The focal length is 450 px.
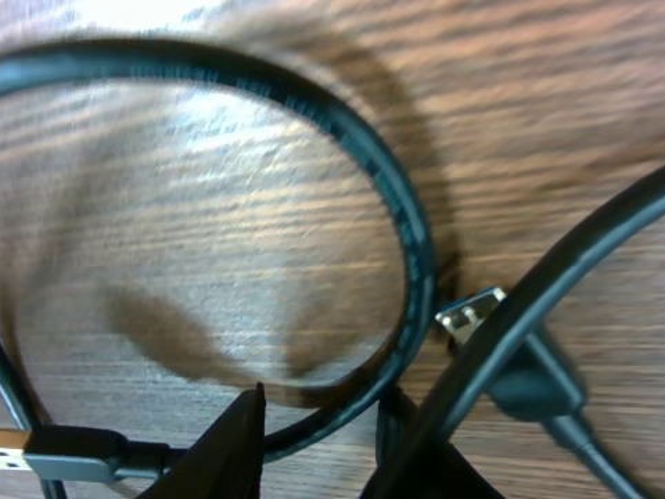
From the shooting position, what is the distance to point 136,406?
0.405 ft

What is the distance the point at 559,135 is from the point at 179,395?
0.10m

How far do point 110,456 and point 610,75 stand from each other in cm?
11.4

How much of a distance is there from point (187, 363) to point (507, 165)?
85 millimetres

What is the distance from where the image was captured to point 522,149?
6.8cm

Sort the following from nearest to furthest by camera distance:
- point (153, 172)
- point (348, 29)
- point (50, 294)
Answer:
point (348, 29)
point (153, 172)
point (50, 294)

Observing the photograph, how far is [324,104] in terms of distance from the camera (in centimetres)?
7.0

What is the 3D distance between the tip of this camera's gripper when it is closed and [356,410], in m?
0.007

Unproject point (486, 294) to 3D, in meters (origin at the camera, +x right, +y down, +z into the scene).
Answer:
(0.027, 0.008, 0.078)

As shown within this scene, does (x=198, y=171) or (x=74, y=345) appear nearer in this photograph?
(x=198, y=171)

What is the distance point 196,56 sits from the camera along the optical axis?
2.83 inches

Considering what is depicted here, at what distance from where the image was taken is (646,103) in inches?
2.41

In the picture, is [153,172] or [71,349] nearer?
[153,172]

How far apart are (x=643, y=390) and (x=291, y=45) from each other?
0.09m

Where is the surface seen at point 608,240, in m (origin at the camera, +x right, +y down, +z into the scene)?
(0.040, -0.001, 0.065)

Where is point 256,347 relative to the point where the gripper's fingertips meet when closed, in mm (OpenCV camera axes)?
(-16, -13, 6)

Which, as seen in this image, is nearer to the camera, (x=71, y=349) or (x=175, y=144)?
(x=175, y=144)

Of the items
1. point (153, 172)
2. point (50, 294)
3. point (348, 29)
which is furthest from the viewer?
point (50, 294)

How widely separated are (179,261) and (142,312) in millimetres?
20

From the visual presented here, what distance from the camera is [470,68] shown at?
0.07 metres

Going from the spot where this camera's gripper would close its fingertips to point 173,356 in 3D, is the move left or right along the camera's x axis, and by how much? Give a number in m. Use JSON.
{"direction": "left", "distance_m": 0.038}

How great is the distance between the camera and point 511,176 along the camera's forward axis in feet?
0.23

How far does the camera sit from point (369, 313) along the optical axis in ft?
0.29

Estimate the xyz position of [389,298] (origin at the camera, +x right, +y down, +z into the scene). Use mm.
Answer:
(11, 9, 86)

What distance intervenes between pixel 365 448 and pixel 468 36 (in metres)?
0.09

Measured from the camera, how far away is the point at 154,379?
0.380 feet

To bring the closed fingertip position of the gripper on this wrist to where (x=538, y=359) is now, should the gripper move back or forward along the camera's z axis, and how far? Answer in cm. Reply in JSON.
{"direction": "back", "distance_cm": 1.8}
